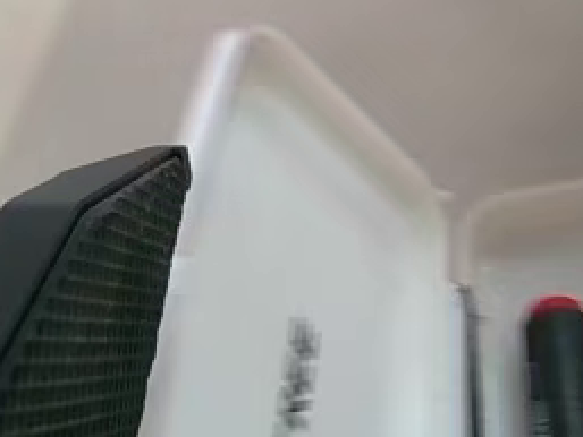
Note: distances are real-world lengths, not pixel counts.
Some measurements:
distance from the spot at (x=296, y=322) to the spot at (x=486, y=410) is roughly 6.3 cm
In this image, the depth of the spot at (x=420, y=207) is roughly 27.6 cm.
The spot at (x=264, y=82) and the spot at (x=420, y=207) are 7.4 cm apart.
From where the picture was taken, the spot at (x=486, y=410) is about 23.2 cm away.
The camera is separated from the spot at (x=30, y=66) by 50.2 cm.
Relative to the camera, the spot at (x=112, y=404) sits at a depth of 8.4 cm.
